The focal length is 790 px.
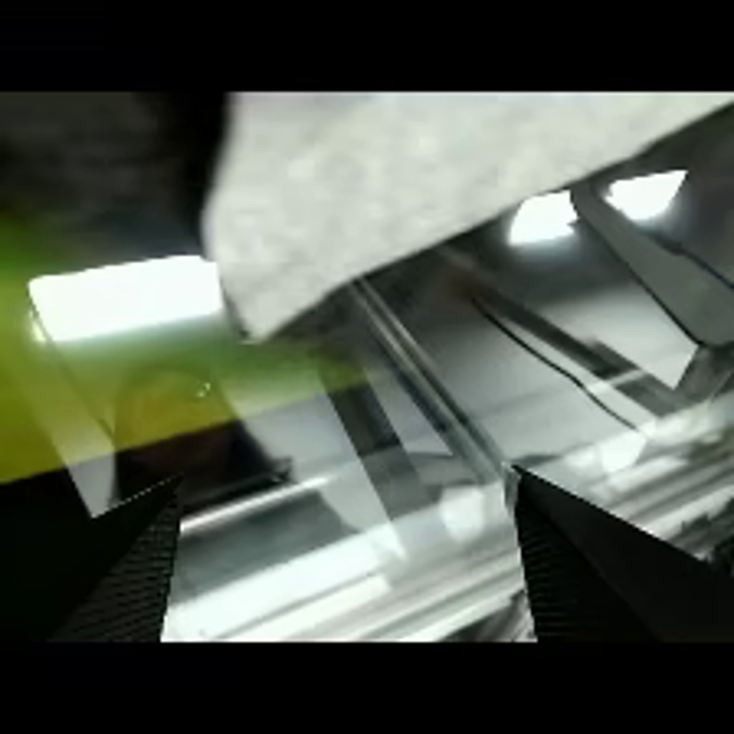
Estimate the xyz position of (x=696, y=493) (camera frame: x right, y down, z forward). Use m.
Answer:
(0.233, 0.075, 0.517)

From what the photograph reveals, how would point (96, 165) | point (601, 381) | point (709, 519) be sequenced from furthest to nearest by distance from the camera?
point (709, 519) > point (601, 381) > point (96, 165)

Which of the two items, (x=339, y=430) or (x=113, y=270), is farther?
(x=339, y=430)

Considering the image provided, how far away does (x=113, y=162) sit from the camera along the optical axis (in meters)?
0.172

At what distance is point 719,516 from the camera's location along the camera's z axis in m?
0.619

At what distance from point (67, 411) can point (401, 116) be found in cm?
12.2

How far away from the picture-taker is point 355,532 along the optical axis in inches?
14.73

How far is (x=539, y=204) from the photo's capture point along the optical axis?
25.3cm

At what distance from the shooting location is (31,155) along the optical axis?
0.163 m

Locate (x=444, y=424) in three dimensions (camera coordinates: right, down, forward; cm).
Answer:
(4.4, 1.9, 33.7)

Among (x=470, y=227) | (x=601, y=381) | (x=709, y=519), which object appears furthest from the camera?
(x=709, y=519)

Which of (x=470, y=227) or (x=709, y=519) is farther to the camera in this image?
(x=709, y=519)

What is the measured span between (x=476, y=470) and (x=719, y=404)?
0.592ft

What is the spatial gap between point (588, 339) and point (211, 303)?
7.37 inches

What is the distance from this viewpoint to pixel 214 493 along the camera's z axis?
29.1cm

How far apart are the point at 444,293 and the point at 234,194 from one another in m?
0.096

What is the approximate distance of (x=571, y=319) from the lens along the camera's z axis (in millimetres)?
319

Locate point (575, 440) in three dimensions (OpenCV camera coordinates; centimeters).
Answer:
(12.4, 3.3, 41.7)

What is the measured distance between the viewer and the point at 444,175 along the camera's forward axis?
0.222 metres

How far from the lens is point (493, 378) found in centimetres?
32.7

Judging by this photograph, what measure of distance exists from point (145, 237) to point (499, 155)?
0.342 ft
